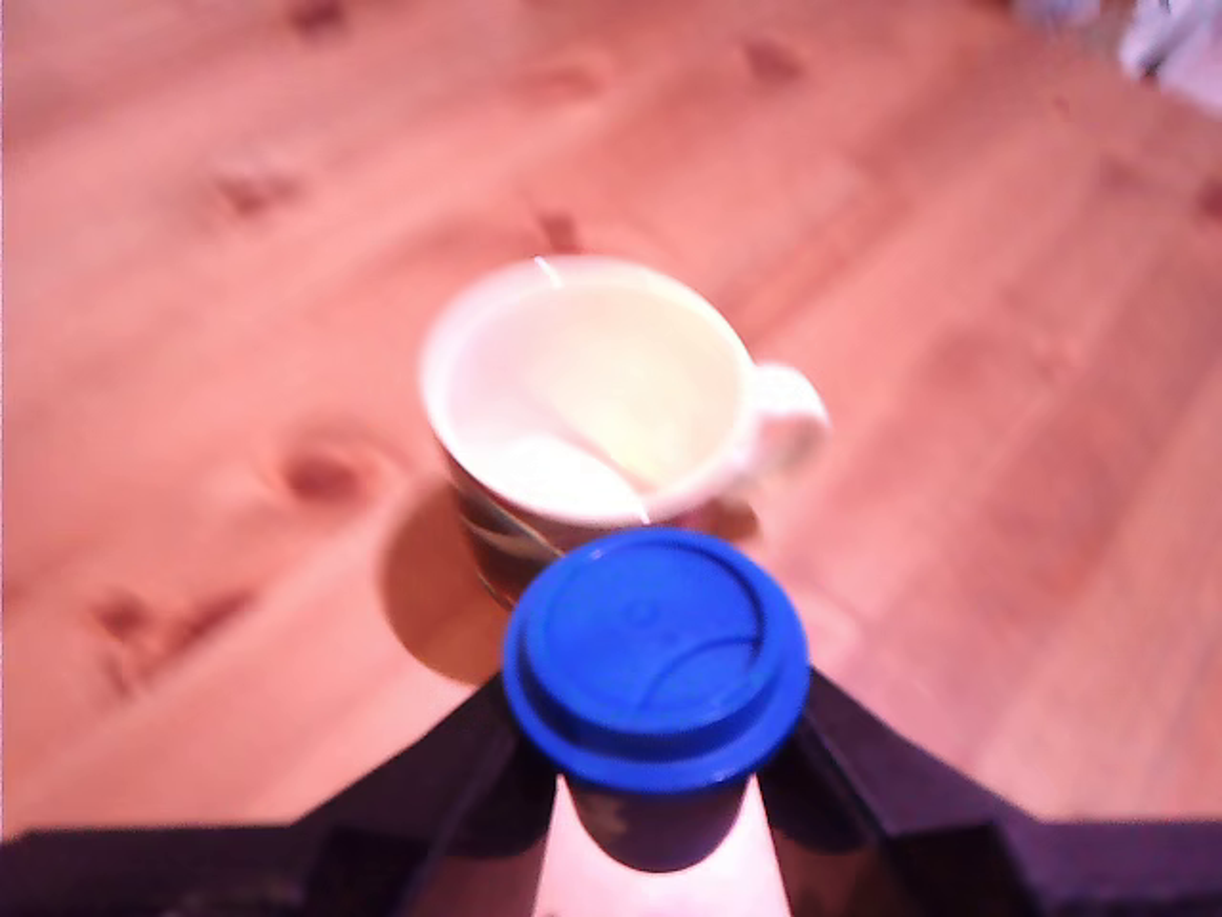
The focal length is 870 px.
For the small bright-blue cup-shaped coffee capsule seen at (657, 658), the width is 3.4cm.
